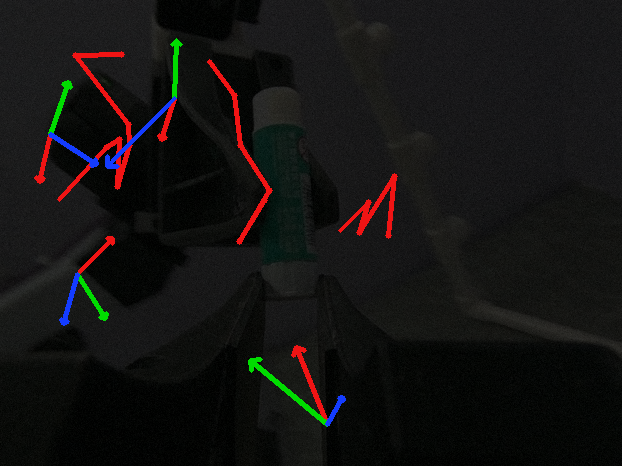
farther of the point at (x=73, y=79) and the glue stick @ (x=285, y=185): the point at (x=73, y=79)
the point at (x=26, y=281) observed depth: 36.6 centimetres
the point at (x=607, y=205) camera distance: 75.1 centimetres
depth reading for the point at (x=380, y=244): 80.5 centimetres
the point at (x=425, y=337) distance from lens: 70.2 centimetres
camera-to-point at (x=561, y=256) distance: 70.6 centimetres
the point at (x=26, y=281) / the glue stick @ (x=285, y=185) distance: 33.5 centimetres
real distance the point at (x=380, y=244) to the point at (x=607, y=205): 41.1 centimetres
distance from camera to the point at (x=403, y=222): 79.8 centimetres
